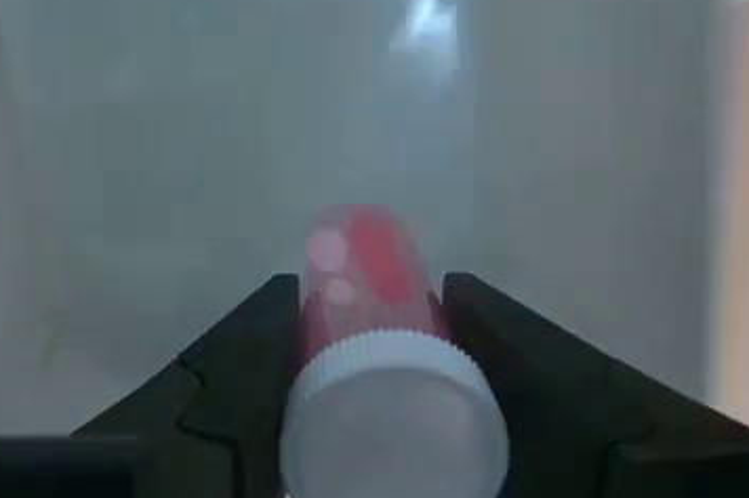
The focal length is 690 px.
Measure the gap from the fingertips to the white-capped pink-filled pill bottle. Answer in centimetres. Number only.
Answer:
3.9
